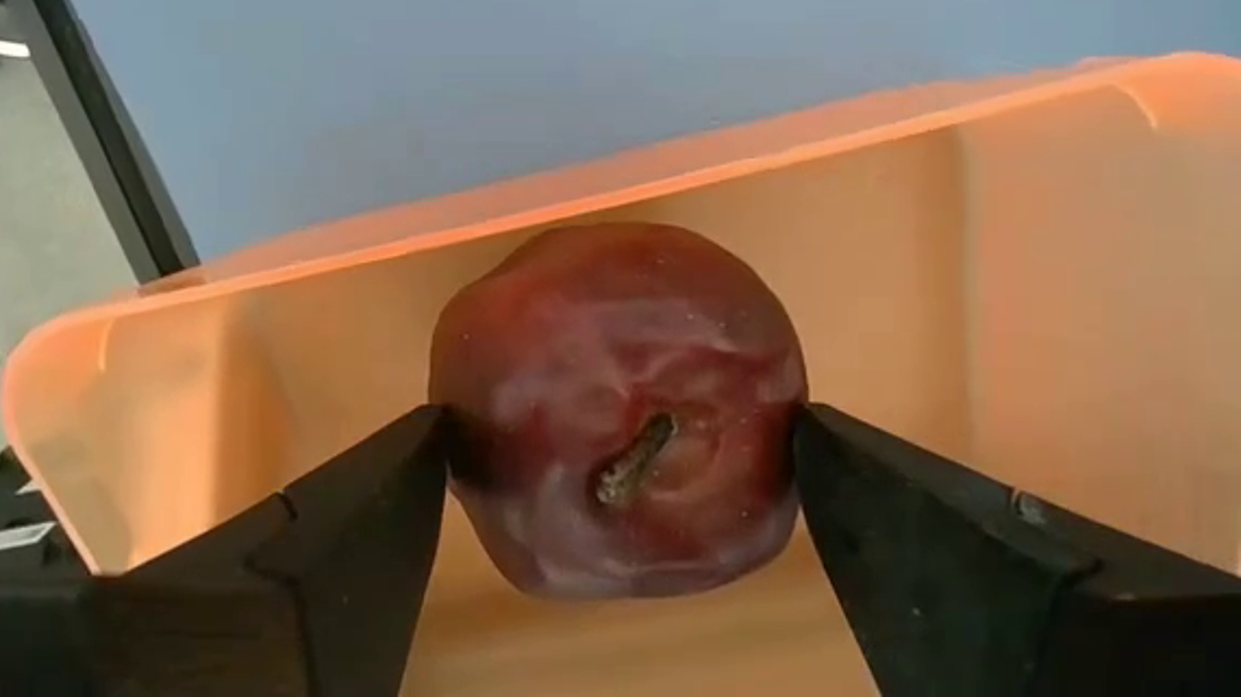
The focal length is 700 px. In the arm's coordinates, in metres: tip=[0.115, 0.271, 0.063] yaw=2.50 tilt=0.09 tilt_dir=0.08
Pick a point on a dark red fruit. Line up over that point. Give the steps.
Dark red fruit: at (616, 404)
Spot straight below the gripper: (617, 426)
Error right in the image ≈ -0.001 m
Error up in the image ≈ 0.009 m
Image right, in the arm's axes = (cos(yaw), sin(yaw)) = (cos(2.50), sin(2.50)) = (-0.801, 0.598)
Image up, in the arm's axes = (-sin(yaw), cos(yaw)) = (-0.598, -0.801)
Move = error right × image right + error up × image up = -0.001 × (-0.801, 0.598) + 0.009 × (-0.598, -0.801) = (-0.005, -0.008) m
New position = tip + move = (0.115, 0.271) + (-0.005, -0.008) = (0.110, 0.263) m
Distance to move = √((-0.005)² + (-0.008)²) = 0.009 m
Lined up to begin with (within 0.02 m)? 0.009 < 0.02, so yes
